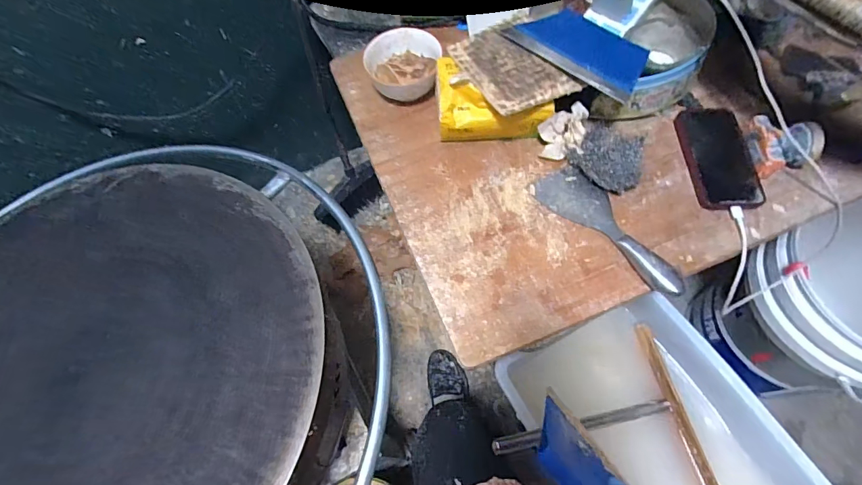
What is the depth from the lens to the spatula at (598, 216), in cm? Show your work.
Edges: (538, 178), (685, 289)
Actual span parallel to the image plane ≈ 23.0 cm
Apparent span = √((685 - 538)² + (289 - 178)²) = 184 px
Focal length ≈ 420 px
Distance from the camera = focal length · actual span / apparent span = 420 · 23.0 / 184 = 52.5 cm
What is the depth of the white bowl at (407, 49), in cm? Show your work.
Edges: (362, 55), (442, 55)
Actual span parallel to the image plane ≈ 12.3 cm
Apparent span = 442 - 362 = 80 px
Distance from the camera = focal length · actual span / apparent span = 420 · 12.3 / 80 = 64.6 cm
